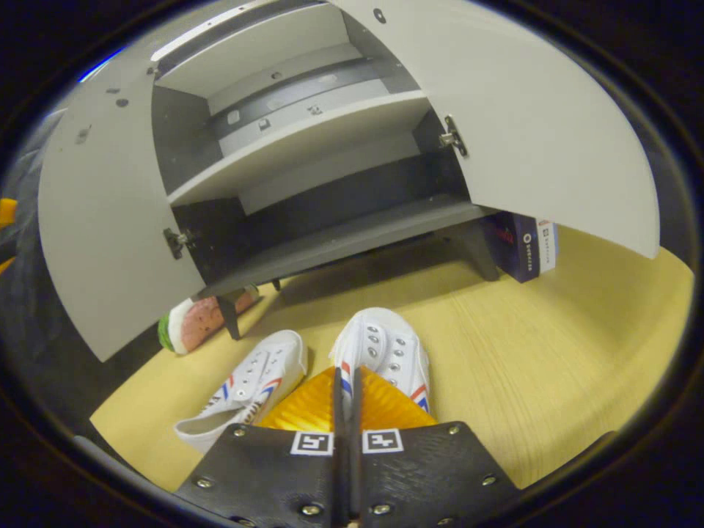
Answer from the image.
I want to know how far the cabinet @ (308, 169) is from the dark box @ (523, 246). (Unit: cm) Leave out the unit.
49.5
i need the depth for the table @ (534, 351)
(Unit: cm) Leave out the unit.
16.5
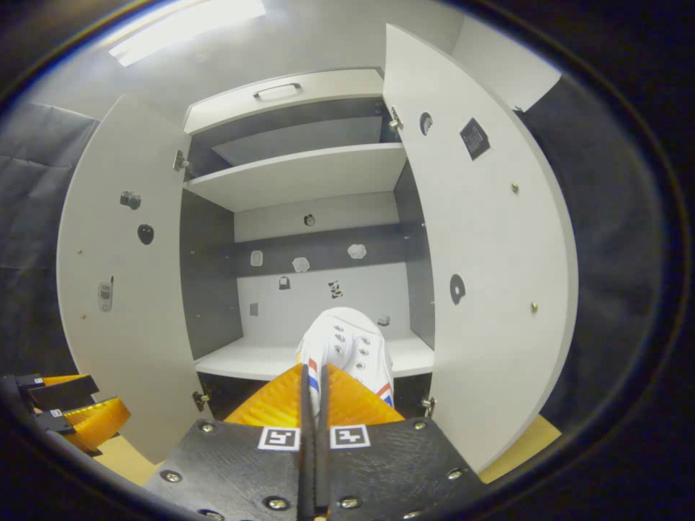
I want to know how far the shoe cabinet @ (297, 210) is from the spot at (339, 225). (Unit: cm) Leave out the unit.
13.5
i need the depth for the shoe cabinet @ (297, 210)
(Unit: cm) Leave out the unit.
65.4
